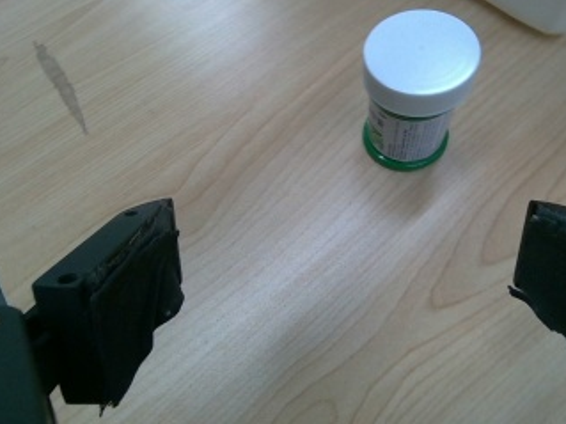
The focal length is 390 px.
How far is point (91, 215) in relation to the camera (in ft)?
0.63

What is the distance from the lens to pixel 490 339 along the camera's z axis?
0.14 m

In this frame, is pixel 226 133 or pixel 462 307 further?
pixel 226 133

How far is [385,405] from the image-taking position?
13.6 centimetres

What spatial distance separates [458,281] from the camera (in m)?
0.15

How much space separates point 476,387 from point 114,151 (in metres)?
0.20

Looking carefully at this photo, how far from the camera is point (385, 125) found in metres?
0.15

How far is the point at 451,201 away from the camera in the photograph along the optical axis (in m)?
0.16

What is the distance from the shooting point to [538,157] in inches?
6.37

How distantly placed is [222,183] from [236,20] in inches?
4.28

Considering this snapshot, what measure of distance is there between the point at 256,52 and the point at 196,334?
0.15 metres

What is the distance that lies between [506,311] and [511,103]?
0.10 metres

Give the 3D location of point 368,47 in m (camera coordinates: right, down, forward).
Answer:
(0.030, -0.059, 0.135)

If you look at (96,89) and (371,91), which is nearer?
(371,91)

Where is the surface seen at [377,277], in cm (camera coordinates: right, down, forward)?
(3.8, 2.7, 15.5)

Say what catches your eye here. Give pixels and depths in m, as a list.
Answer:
- jar (419, 82): 0.125 m

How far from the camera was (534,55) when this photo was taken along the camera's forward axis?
0.18m

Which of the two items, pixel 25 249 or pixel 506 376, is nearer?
pixel 506 376
